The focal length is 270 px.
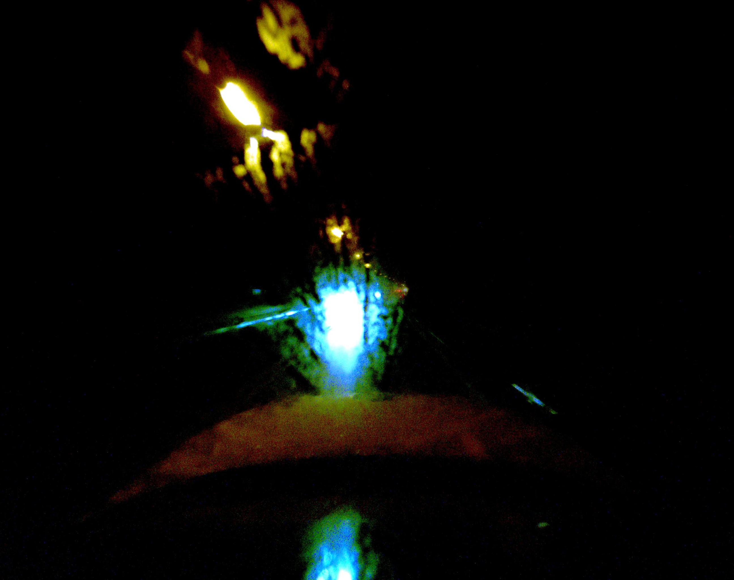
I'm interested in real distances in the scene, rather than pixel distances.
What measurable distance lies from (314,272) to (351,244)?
8.75m

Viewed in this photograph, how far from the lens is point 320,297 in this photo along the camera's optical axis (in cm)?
3051

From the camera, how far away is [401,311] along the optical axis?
20.3m

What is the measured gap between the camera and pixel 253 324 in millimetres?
12272

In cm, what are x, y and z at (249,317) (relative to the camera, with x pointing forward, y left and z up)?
(1453, 650, -153)

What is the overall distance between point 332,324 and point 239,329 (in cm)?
377

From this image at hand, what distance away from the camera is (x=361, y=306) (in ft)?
85.0

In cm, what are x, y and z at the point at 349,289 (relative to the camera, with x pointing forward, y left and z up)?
(2533, 206, -9)

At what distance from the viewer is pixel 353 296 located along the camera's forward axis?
25340 mm

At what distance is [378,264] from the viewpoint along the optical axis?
4008 cm

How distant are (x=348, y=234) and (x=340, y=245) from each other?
9.43 ft

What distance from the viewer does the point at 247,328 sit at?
37.4ft

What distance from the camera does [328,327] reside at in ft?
37.5

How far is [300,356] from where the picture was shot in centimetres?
654

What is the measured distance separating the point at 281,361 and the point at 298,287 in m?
18.7

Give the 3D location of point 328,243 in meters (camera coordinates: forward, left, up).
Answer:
(20.57, 3.25, 3.28)
